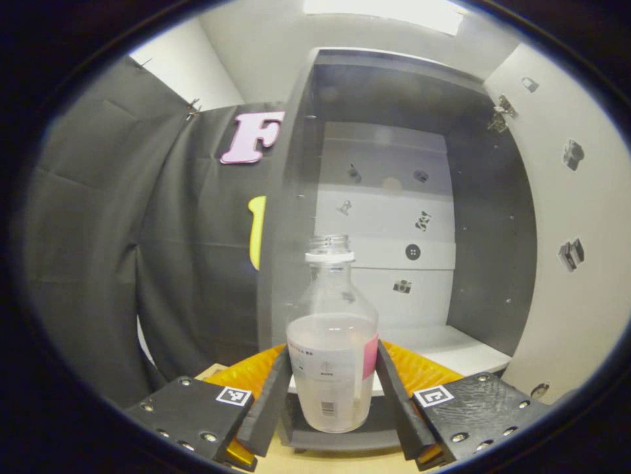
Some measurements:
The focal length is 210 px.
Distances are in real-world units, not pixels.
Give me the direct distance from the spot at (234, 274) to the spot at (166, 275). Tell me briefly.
Somewhere around 0.326 m.
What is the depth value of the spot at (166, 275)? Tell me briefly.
Approximately 0.697 m.
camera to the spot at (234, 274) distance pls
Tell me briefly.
Maybe 0.711 m.
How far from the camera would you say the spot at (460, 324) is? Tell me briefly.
Maybe 0.380 m.
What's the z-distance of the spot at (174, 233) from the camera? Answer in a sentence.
I'd estimate 0.726 m.
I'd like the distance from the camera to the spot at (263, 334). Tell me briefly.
Maybe 0.188 m.
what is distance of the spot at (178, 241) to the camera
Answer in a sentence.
The depth is 0.722 m.
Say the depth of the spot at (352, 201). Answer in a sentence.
That's 0.529 m.
